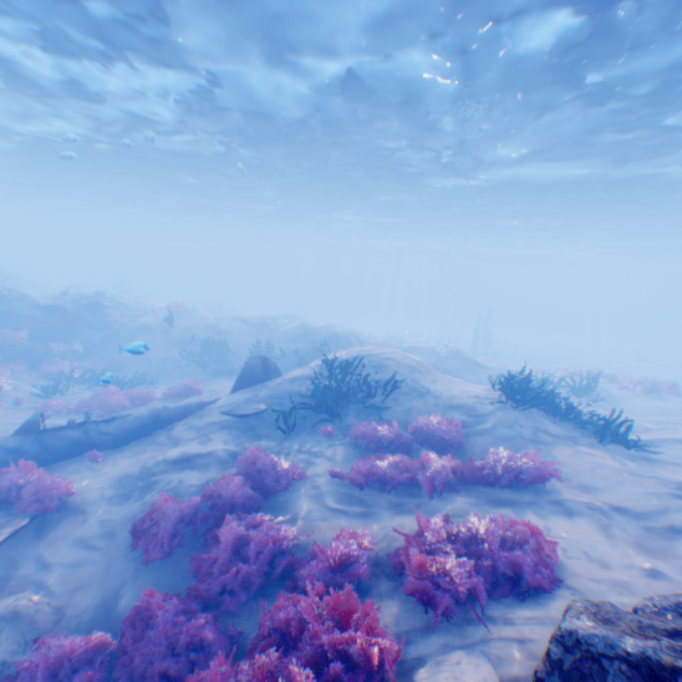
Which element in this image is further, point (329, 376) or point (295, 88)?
point (295, 88)

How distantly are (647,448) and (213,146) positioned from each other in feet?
80.0

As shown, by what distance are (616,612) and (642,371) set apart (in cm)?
4088

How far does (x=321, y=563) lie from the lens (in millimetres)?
5728

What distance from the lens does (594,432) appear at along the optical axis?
10972mm

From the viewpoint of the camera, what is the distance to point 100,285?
42.3 metres

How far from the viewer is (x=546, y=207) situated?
32.3 metres

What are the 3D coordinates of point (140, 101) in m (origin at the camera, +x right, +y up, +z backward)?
(-8.94, 10.56, -17.95)

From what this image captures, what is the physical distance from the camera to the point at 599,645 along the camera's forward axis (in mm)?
3121

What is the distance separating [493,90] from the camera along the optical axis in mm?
15074

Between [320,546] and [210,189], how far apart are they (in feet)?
113

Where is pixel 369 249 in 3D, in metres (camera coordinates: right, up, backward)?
(5.07, 16.73, -74.98)

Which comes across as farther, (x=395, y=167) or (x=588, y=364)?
(x=588, y=364)

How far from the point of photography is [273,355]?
2101cm

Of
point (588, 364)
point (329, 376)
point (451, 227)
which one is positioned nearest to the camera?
point (329, 376)

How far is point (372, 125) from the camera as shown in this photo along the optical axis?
18.8m

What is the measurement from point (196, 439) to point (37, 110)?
20140 mm

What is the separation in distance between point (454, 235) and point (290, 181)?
2739 cm

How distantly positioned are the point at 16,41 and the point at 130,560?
17409mm

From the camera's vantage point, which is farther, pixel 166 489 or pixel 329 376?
pixel 329 376

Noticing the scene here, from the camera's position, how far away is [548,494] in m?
7.66

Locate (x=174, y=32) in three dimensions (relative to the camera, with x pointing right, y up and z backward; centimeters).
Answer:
(-523, 961, -1283)

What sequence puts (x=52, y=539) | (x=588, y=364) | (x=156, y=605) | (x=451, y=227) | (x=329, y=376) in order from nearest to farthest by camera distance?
(x=156, y=605) → (x=52, y=539) → (x=329, y=376) → (x=588, y=364) → (x=451, y=227)
